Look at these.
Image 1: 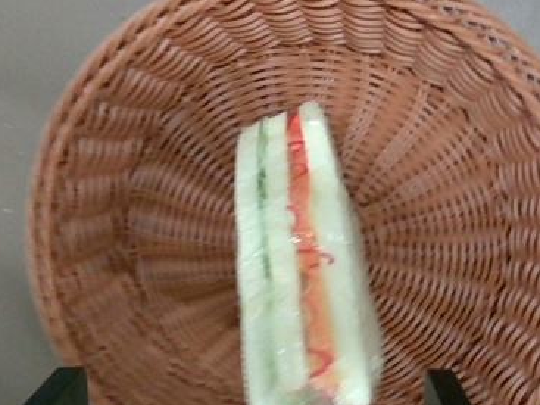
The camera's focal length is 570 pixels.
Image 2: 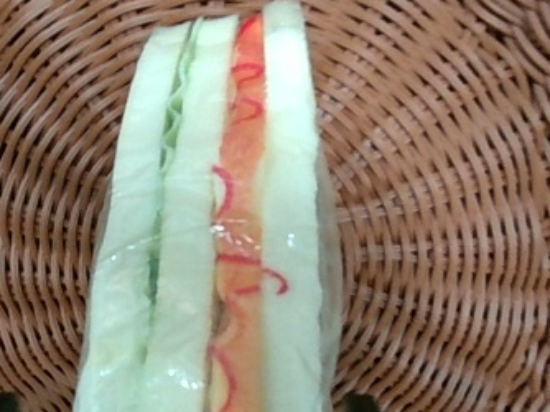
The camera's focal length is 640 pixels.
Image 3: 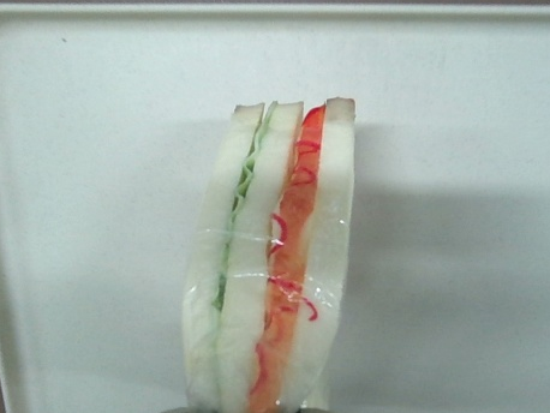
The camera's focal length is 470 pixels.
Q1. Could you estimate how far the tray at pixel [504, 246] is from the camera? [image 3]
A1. 23.1cm

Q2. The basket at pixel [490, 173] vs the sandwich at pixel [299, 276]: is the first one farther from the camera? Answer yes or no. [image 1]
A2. Yes

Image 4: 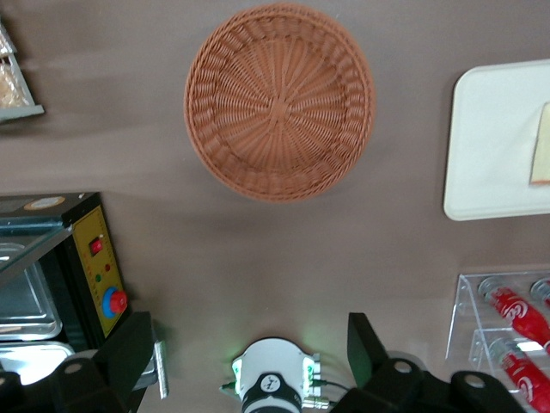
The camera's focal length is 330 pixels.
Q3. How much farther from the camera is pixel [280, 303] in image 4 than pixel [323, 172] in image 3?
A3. 56.9cm

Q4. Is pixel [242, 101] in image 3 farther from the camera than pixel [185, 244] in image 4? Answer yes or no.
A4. No

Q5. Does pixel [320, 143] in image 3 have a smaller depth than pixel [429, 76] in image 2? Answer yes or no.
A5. Yes

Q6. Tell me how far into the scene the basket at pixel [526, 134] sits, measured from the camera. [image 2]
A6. 20.6cm

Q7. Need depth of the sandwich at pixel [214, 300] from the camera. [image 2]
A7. 13.0cm

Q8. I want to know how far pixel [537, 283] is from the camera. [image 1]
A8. 28.8cm

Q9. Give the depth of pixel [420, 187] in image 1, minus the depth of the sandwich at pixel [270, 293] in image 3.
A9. 18.2cm

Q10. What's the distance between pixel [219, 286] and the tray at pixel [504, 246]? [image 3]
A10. 16.9cm

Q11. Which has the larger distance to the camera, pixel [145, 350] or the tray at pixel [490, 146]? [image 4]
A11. The tray at pixel [490, 146]

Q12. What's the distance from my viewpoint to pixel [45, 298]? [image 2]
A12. 22.0cm

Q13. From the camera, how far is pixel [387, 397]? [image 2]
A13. 22.4cm

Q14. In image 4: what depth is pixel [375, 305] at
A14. 71.1cm

